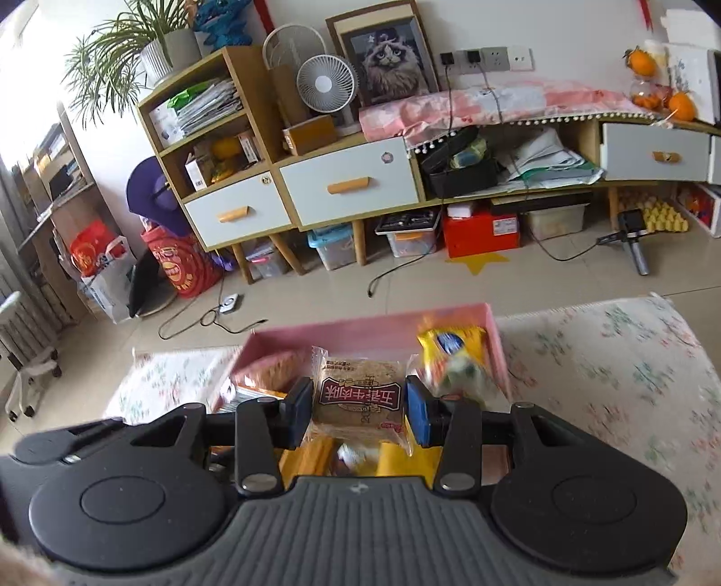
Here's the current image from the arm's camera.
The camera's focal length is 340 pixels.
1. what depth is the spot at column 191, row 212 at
~101.3 centimetres
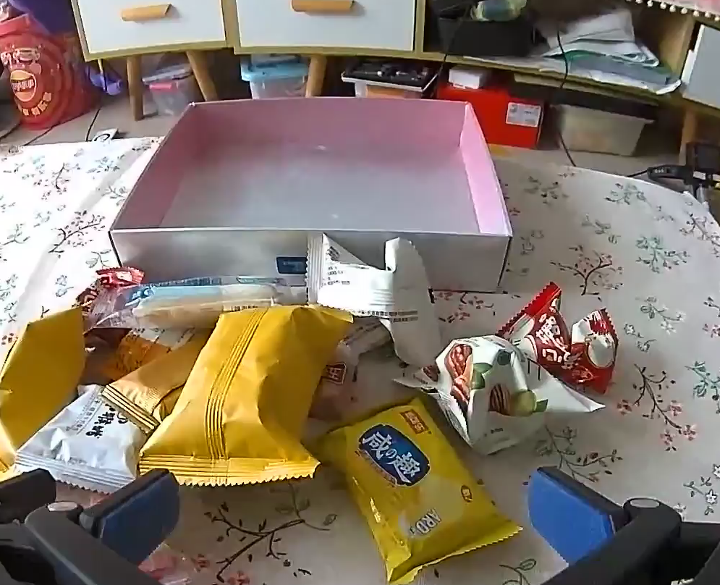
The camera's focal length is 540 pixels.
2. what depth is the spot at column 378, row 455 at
~23.1 centimetres
